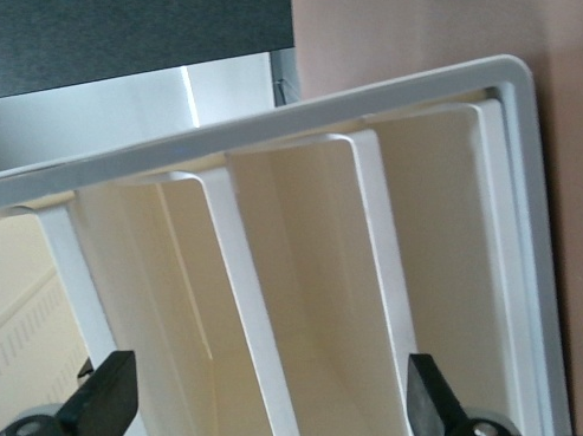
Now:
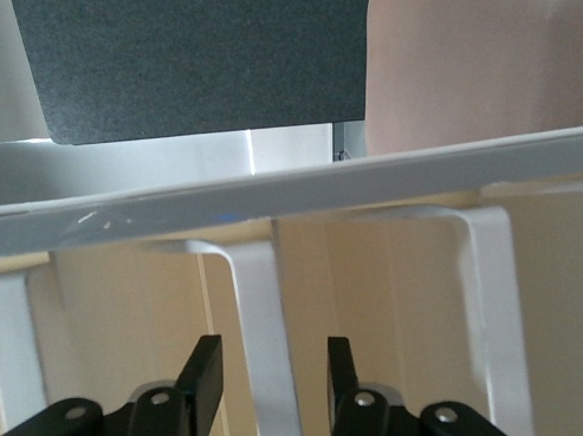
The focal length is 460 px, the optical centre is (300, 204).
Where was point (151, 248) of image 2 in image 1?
[146, 180]
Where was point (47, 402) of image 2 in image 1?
[94, 284]
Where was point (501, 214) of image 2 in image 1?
[373, 135]
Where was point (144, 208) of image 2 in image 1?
[141, 154]
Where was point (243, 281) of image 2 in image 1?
[211, 194]
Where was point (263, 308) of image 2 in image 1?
[226, 210]
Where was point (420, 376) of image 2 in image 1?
[342, 254]
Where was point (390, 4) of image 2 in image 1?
out of view
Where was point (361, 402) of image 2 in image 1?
on the gripper
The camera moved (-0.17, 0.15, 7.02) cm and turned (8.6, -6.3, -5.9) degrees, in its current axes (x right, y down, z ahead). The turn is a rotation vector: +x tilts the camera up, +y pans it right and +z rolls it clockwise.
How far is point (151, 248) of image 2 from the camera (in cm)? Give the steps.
In image 1: (146, 180)
Lens distortion: small
Corrected for the turn = (146, 180) rotated by (-8.6, 6.3, 5.9) degrees = (200, 236)
Parallax in x = 200 - 151 = 49 px
Pixels from centre = 200 - 300 = -100 px
Depth = (focal length * move right - pixels from centre * move ahead) / parallax = (460 * (-0.17) - (-100) * 7.02) / 49 = (-78.2 - (-702)) / 49 = 623.8 / 49 = 12.7 cm
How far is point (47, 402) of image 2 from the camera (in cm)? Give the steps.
In image 1: (94, 284)
Lens distortion: small
Corrected for the turn = (94, 284) rotated by (-8.6, 6.3, 5.9) degrees = (136, 333)
Parallax in x = 136 - 47 = 89 px
Pixels from centre = 136 - 300 = -164 px
Depth = (focal length * move right - pixels from centre * move ahead) / parallax = (460 * (-0.17) - (-164) * 7.02) / 89 = (-78.2 - (-1151.28)) / 89 = 1073.08 / 89 = 12.1 cm
